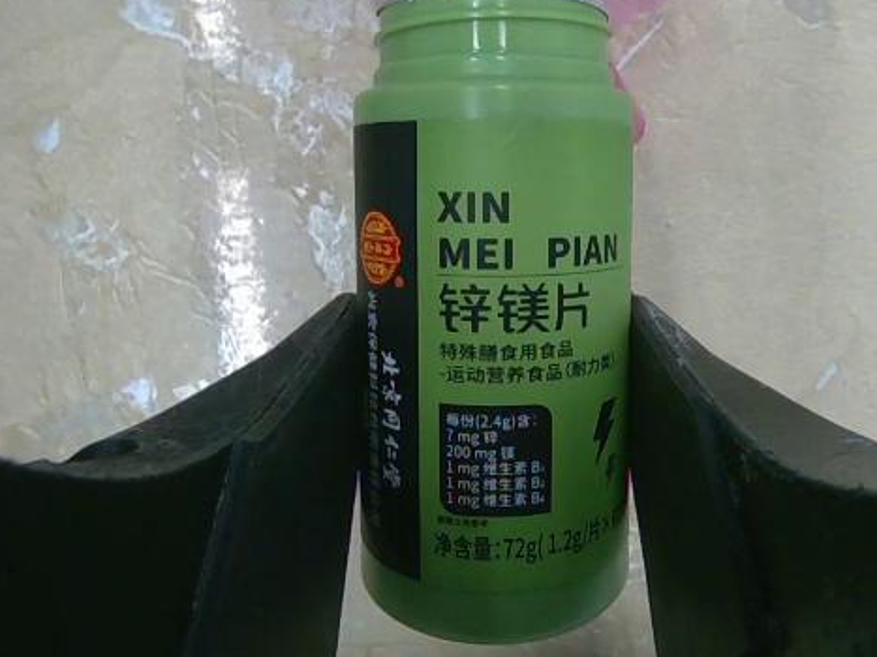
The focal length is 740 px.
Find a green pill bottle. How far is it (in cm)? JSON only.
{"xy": [494, 156], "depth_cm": 10.9}
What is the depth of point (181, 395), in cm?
20.9
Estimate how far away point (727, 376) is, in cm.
10.2
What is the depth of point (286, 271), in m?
0.210
